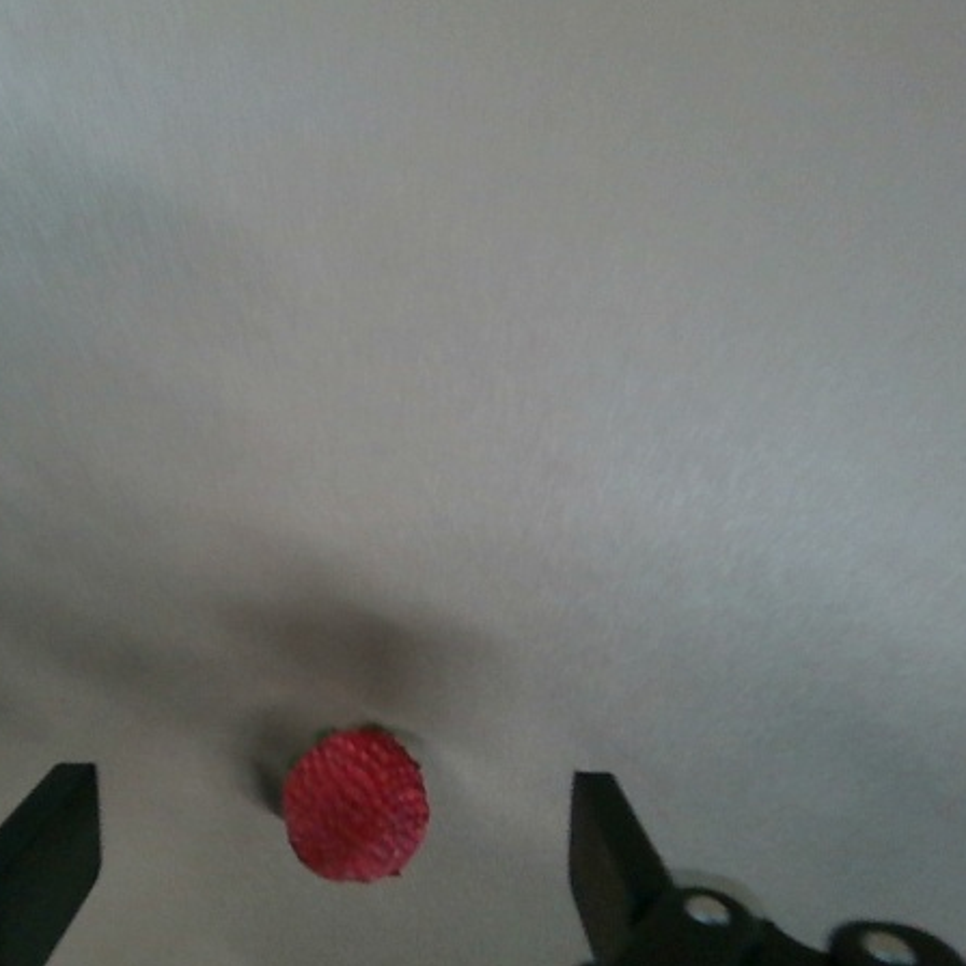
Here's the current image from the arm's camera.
Would a ruler show the round red textured strawberry at (356,805) as wider than 14 mm? (Y/N) Answer: Y
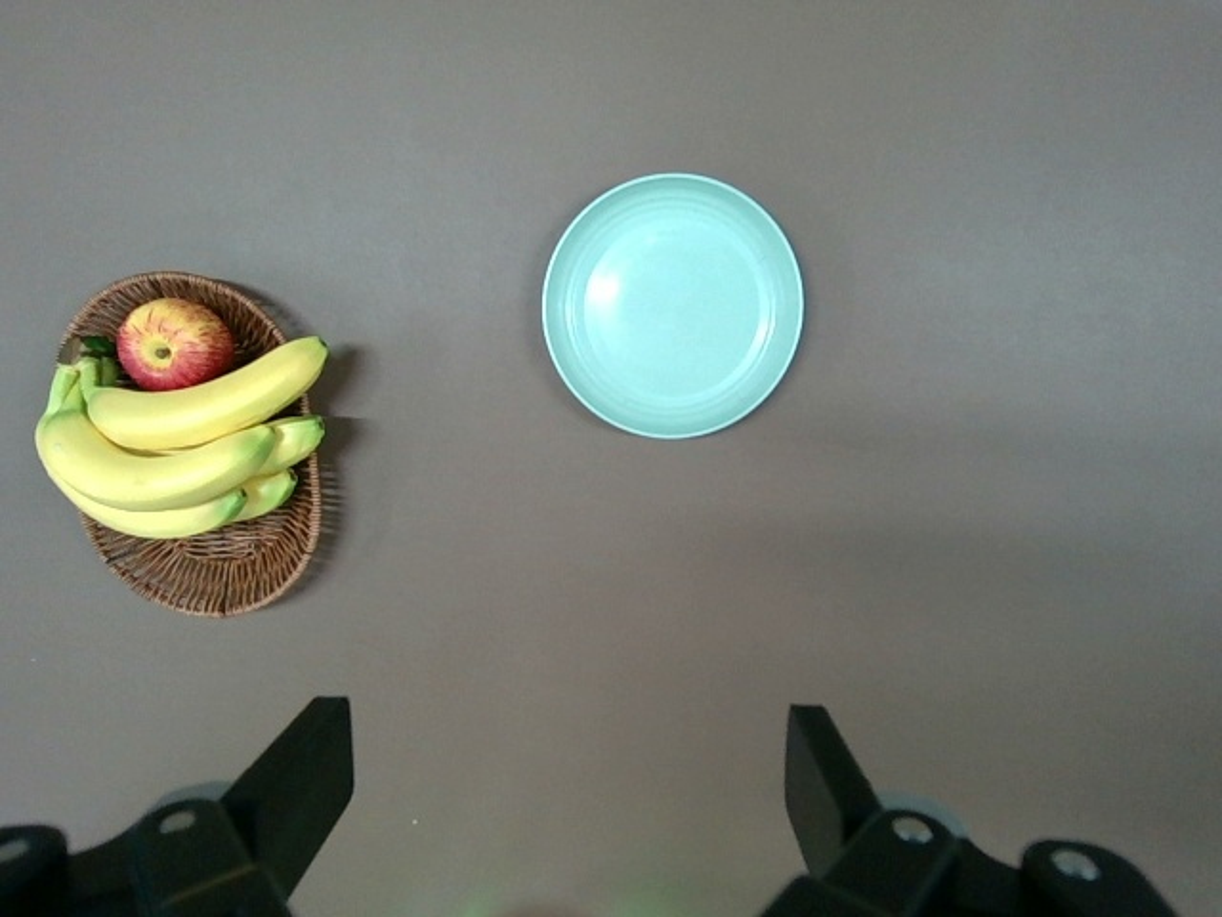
Would a ruler show the pale mint plate at (673,308) as wider than 300 mm? (Y/N) Answer: N
